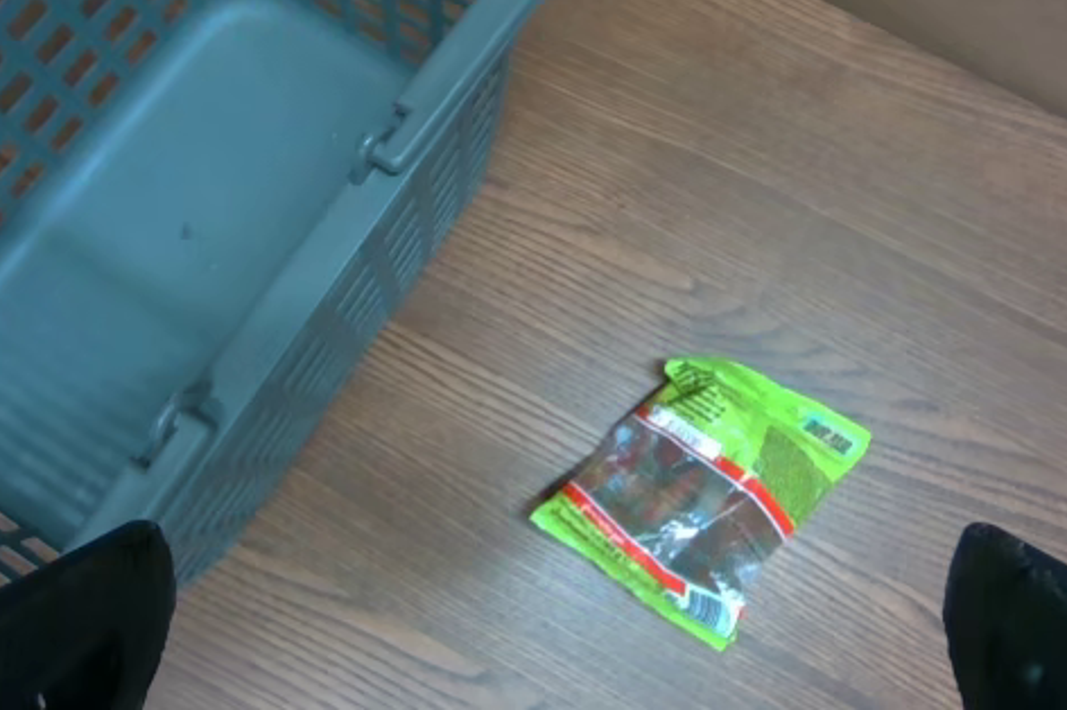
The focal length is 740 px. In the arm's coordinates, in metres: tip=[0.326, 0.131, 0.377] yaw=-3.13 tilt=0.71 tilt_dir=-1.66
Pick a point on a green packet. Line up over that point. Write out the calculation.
Green packet: at (713, 471)
Spot straight below the gripper: (496, 507)
Gap right in the picture ≈ 0.129 m
Gap up in the picture ≈ 0.023 m
Picture right, in the arm's axes = (cos(yaw), sin(yaw)) = (cos(-3.13), sin(-3.13)) = (-1.000, -0.012)
Picture up, in the arm's axes = (-sin(yaw), cos(yaw)) = (0.012, -1.000)
Move = gap right · picture right + gap up · picture up = 0.129 · (-1.000, -0.012) + 0.023 · (0.012, -1.000) = (-0.129, -0.025) m
New position = tip + move = (0.326, 0.131) + (-0.129, -0.025) = (0.197, 0.106) m
Length of the move = √((-0.129)² + (-0.025)²) = 0.131 m
Lined up already (within 0.02 m)? 0.131 ≥ 0.02, so no
